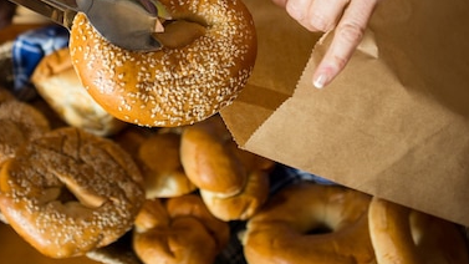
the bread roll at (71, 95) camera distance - 79.4 centimeters.
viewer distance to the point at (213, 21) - 63.7 centimeters.
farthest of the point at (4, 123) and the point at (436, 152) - The point at (4, 123).
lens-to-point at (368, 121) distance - 66.0 centimeters.
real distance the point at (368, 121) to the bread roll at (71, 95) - 23.9 centimeters.
